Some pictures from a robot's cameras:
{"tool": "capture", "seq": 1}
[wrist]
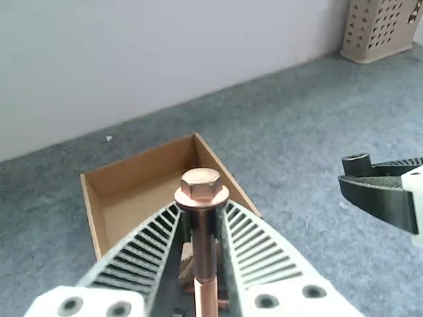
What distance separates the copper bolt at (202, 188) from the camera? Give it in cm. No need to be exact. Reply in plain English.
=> It's about 12 cm away.
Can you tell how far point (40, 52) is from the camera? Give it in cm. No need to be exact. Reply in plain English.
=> I'd estimate 39 cm.
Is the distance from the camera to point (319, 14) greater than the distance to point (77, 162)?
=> yep
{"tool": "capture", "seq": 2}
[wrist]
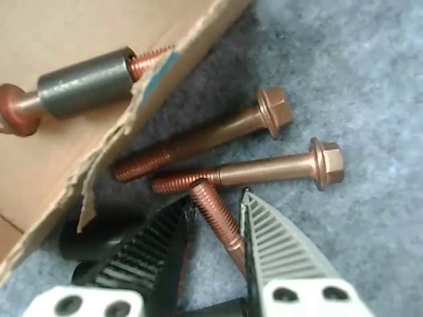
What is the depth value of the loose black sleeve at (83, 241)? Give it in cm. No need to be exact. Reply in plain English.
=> It's roughly 13 cm from the lens.
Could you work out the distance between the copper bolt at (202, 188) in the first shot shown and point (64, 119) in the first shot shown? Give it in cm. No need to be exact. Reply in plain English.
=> Approximately 41 cm.
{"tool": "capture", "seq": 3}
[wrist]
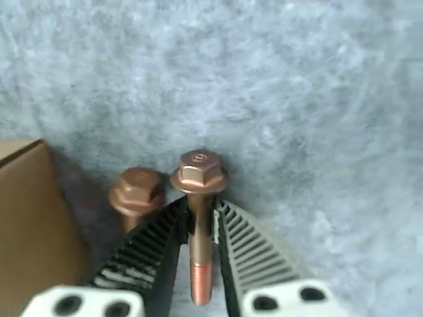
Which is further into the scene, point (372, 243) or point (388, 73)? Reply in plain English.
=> It would be point (372, 243).
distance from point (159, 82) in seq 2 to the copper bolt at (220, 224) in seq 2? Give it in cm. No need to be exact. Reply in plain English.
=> Roughly 7 cm.
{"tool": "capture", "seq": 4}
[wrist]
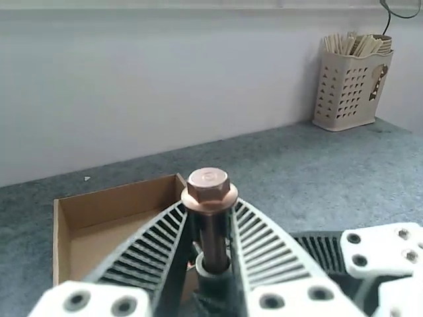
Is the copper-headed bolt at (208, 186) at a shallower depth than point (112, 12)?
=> yep
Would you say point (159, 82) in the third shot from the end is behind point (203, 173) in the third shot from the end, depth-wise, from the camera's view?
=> nope
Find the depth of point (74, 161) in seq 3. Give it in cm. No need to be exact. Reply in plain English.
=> I'd say 12 cm.
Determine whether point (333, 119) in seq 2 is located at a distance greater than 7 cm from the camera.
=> yep
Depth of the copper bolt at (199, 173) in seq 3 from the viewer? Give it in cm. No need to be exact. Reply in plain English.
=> Approximately 10 cm.
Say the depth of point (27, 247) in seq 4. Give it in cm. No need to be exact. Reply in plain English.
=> It's about 33 cm away.
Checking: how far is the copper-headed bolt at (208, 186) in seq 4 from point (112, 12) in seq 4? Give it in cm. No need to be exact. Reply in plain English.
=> 38 cm
